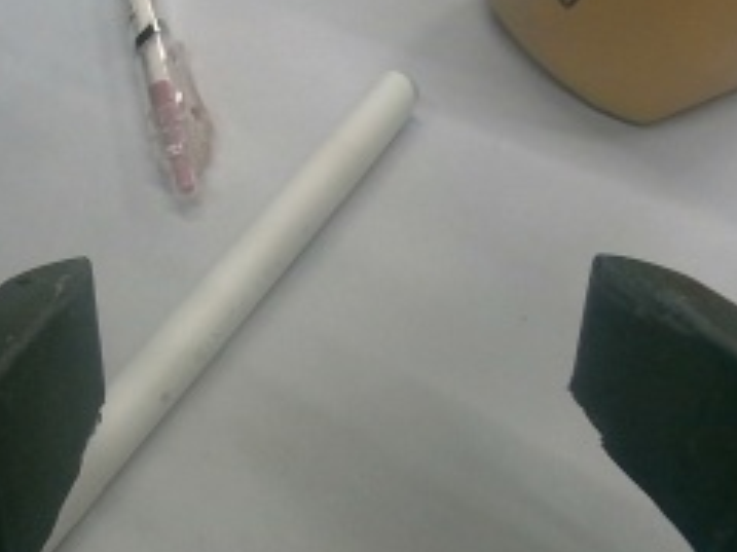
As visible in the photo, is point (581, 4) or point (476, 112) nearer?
point (581, 4)

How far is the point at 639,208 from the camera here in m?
0.159

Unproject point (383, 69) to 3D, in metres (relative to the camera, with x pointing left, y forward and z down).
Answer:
(-0.004, 0.188, -0.057)

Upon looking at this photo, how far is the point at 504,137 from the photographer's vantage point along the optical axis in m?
0.173

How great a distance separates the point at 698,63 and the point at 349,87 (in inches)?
3.22

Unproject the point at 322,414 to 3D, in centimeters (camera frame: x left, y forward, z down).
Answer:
(0.9, 13.0, 2.7)

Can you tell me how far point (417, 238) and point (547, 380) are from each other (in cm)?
4.2

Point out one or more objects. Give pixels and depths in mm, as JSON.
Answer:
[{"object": "stick", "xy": [257, 263], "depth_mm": 143}, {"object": "pink cap", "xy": [164, 84], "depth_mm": 173}]

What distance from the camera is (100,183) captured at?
0.543 ft

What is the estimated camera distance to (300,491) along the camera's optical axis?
12.1 cm

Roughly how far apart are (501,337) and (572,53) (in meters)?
0.073

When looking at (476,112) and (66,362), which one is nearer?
(66,362)

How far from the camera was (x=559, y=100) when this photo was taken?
18.0 cm

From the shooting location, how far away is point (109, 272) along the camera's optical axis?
150mm

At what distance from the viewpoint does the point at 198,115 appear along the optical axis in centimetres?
17.2

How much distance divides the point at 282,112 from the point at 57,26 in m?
0.087

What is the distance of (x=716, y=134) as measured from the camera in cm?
17.2

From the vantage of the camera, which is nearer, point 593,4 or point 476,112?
point 593,4
